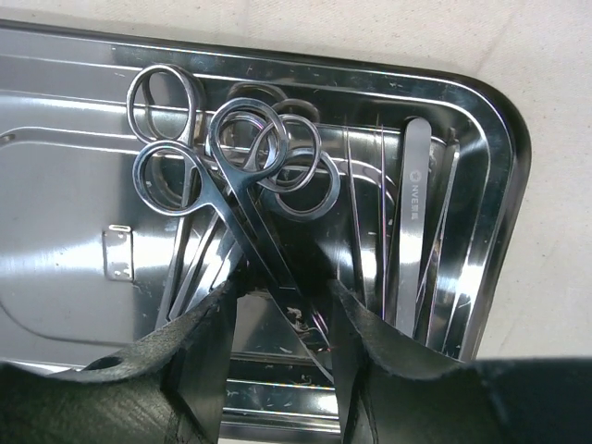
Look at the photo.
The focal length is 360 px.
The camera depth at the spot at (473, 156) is 0.132 meters.
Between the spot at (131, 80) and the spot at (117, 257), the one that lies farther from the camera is the spot at (117, 257).
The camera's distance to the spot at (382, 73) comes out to 0.123 meters.
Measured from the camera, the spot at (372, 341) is 0.084 meters away.
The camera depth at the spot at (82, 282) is 0.153 meters.
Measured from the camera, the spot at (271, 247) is 0.138 meters away.
